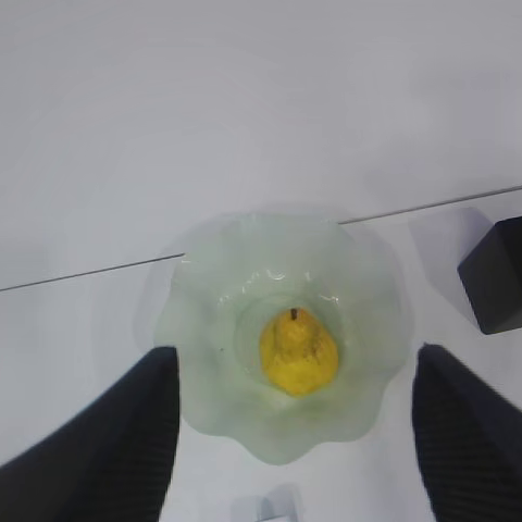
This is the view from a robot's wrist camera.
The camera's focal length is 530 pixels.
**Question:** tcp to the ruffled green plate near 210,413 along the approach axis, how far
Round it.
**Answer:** 0.26 m

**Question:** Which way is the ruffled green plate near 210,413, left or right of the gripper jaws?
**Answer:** Left

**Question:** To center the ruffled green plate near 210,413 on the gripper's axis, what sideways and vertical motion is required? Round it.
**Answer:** 0.07 m to the left, then 0.22 m down

